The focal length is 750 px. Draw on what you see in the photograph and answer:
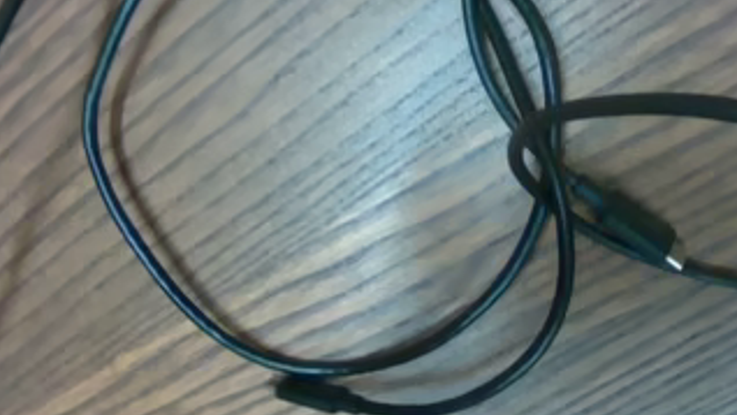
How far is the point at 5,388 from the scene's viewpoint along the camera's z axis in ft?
0.933

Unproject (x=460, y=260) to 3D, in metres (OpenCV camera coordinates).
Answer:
(0.030, 0.017, 0.239)

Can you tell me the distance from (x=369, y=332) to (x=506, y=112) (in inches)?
3.31

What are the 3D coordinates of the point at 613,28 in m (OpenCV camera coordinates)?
(0.072, -0.052, 0.220)

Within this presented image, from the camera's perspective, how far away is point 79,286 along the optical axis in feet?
0.891

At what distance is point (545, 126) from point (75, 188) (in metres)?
0.161

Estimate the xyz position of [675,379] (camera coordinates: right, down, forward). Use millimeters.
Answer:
(97, 54, 227)

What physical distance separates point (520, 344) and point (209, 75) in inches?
5.23

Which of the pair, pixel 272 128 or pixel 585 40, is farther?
pixel 272 128

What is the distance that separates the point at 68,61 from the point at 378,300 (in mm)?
131

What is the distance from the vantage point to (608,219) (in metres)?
0.220

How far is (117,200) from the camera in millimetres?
256

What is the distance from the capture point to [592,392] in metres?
0.234

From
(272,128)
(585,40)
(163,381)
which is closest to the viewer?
(585,40)

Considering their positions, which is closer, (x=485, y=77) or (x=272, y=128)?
(x=485, y=77)

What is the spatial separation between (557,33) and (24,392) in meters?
0.228

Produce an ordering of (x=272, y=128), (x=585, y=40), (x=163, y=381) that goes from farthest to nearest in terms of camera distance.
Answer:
(x=163, y=381), (x=272, y=128), (x=585, y=40)

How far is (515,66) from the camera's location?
0.227m

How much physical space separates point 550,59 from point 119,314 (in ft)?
0.558

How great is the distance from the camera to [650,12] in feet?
0.713

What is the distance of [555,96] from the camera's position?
22.5 centimetres

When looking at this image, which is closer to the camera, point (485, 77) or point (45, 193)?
point (485, 77)

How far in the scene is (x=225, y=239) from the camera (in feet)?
0.842
